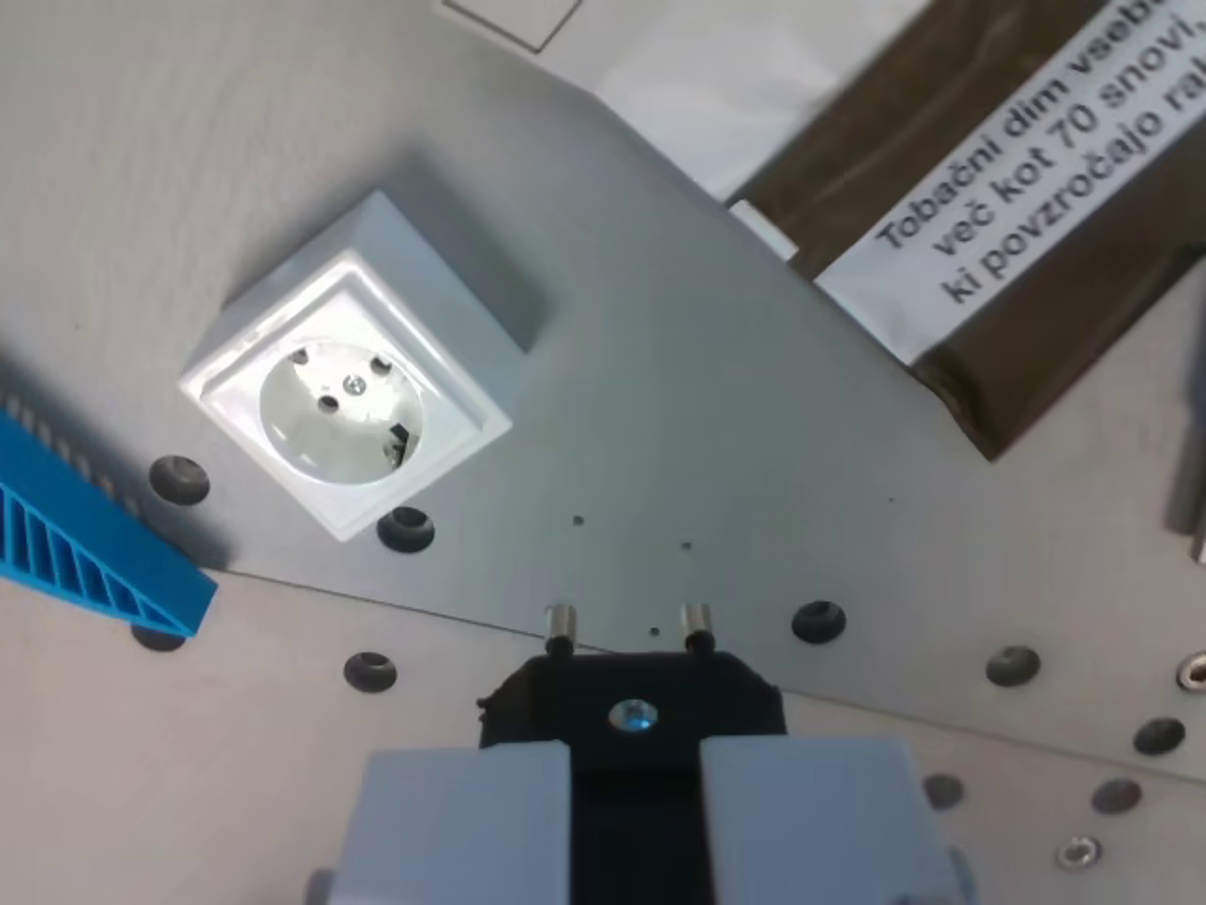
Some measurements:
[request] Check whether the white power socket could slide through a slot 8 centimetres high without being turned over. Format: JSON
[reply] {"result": true}
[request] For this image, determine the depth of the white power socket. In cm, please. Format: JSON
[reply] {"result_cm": 30.2}
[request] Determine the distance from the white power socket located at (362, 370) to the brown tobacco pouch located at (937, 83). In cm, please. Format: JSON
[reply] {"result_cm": 16.2}
